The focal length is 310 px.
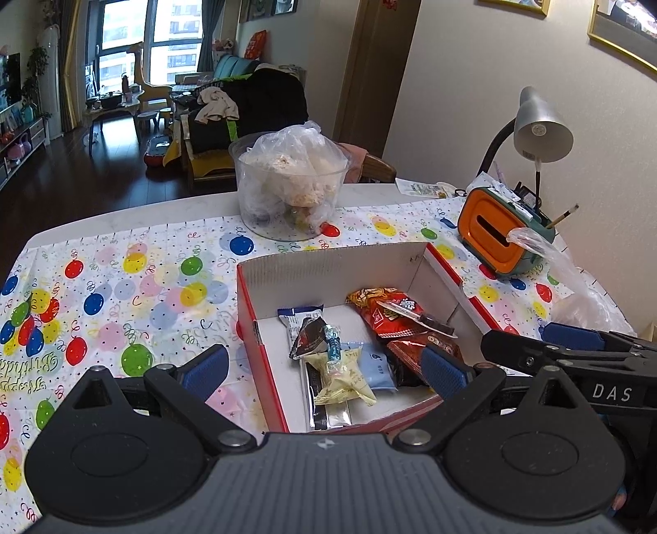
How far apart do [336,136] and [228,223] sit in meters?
2.00

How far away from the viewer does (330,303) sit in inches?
17.88

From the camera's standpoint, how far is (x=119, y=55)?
9.401 feet

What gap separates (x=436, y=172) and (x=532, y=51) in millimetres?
616

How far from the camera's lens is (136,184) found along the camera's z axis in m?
2.06

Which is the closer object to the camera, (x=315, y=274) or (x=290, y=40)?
(x=315, y=274)

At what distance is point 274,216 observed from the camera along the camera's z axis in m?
0.55

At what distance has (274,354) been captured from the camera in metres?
0.38

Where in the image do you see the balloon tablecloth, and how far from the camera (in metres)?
[123,287], 0.414 metres

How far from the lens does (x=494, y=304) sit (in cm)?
51.2

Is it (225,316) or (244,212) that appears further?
(244,212)

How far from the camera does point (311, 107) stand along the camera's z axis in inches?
79.77

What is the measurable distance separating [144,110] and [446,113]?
12.742 feet

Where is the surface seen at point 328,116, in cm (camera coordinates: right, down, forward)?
(2.6, -120.1, 213.3)

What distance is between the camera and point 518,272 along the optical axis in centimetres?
55.8

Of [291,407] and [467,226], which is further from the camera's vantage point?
[467,226]

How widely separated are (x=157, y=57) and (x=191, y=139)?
329.8 centimetres

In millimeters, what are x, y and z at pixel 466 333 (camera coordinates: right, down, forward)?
(192, 81, 383)
